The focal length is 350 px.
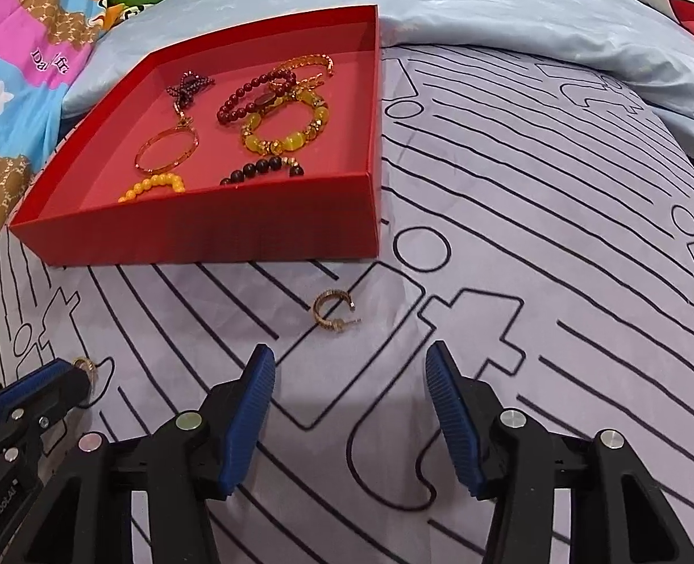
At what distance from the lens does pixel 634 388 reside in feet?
0.34

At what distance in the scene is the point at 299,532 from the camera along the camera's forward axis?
0.10 meters

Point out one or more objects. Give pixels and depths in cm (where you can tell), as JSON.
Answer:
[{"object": "gold open hoop earring", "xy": [328, 313]}, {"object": "striped lilac sheet", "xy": [548, 280], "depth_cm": 13.7}, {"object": "red tray", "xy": [212, 235], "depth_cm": 14.5}]

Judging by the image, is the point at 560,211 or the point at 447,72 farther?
the point at 447,72

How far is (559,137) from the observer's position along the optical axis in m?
0.18

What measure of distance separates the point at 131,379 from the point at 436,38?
34.0cm

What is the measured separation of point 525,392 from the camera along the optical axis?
11.6 centimetres

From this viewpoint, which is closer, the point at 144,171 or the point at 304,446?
the point at 304,446

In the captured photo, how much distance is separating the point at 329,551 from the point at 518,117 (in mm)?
258

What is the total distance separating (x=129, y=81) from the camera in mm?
249

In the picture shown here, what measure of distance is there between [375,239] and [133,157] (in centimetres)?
22.7

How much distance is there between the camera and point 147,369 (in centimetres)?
14.3

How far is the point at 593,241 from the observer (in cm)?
14.3

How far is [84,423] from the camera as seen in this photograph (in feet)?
0.43

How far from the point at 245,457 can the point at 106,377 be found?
0.369 ft

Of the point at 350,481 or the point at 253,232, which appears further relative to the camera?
the point at 253,232

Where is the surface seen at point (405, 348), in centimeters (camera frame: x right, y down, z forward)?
(2.3, 2.6, 13.4)

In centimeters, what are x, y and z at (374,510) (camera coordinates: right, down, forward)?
(0.9, 8.0, 10.5)
